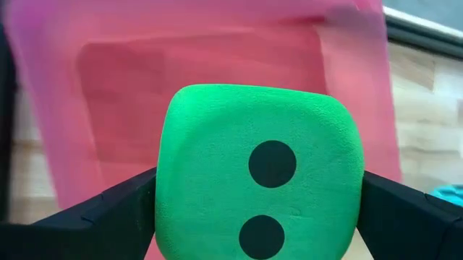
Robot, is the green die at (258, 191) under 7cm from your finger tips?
yes
